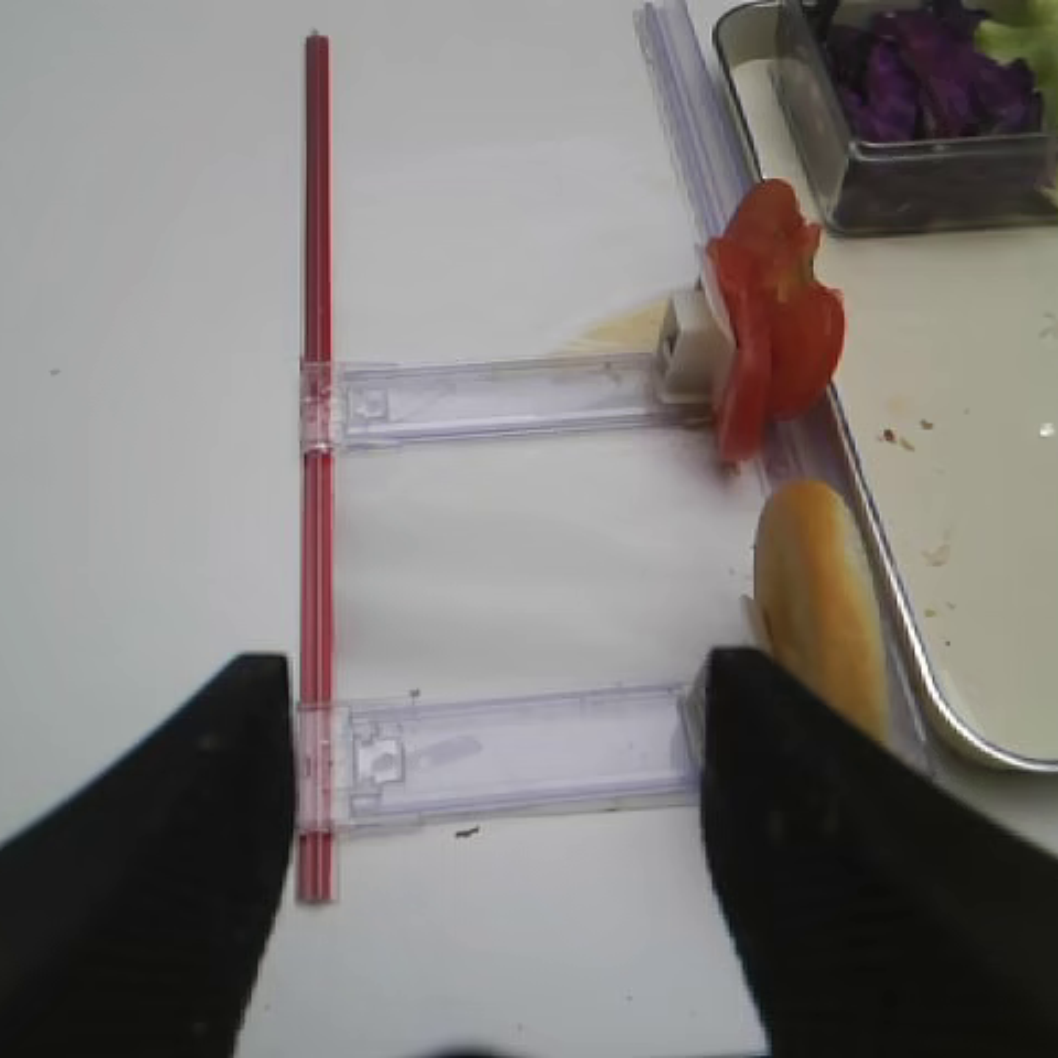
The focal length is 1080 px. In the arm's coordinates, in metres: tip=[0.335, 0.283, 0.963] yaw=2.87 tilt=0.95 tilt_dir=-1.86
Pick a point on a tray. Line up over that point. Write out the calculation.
Tray: pixel (999, 402)
Going straight down, the gripper lands at: (473, 1001)
Error right in the picture ≈ 0.195 m
Error up in the picture ≈ 0.202 m
Picture right, in the arm's axes = (cos(yaw), sin(yaw)) = (cos(2.87), sin(2.87)) = (-0.963, 0.268)
Picture up, in the arm's axes = (-sin(yaw), cos(yaw)) = (-0.268, -0.963)
Move = error right × picture right + error up × picture up = 0.195 × (-0.963, 0.268) + 0.202 × (-0.268, -0.963) = (-0.242, -0.142) m
Goal = tip + move = (0.335, 0.283) + (-0.242, -0.142) = (0.093, 0.141) m
Length of the move = √((-0.242)² + (-0.142)²) = 0.281 m
Lined up before moving (within 0.02 m)? 0.281 ≥ 0.02, so no
